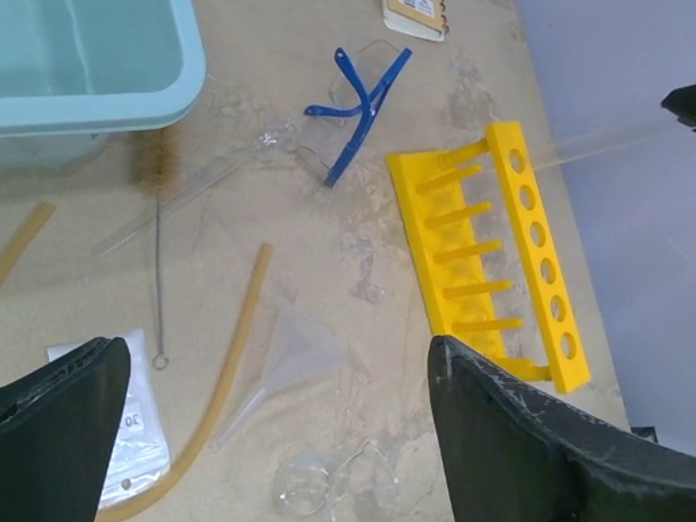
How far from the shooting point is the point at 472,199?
0.597 meters

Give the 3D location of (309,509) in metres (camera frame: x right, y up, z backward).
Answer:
(-0.028, -0.178, -0.420)

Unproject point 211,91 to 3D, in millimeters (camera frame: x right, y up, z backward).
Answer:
(-102, 126, -427)

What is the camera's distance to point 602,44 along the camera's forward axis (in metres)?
0.675

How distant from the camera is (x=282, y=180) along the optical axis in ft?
1.493

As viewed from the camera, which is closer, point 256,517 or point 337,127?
point 256,517

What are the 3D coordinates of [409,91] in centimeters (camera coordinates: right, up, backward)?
(5.9, 16.5, -57.1)

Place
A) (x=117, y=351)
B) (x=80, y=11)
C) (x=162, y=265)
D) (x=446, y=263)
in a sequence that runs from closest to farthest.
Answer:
(x=117, y=351)
(x=80, y=11)
(x=162, y=265)
(x=446, y=263)

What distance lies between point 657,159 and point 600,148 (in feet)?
0.207

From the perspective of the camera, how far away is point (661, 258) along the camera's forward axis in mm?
671

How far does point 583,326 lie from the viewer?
2.265 ft

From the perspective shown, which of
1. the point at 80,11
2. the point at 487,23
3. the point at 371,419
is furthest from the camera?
the point at 487,23

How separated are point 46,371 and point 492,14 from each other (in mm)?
695

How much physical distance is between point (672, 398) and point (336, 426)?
0.450 m

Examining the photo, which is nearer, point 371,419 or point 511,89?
point 371,419

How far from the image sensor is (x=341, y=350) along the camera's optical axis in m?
0.463

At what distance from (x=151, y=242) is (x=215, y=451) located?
145 millimetres

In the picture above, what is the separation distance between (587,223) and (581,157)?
80mm

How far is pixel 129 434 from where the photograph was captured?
1.132 feet

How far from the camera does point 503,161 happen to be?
48.8cm

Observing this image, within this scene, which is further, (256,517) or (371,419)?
(371,419)

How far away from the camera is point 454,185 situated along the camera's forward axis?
1.819 ft

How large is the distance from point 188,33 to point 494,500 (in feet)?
0.760
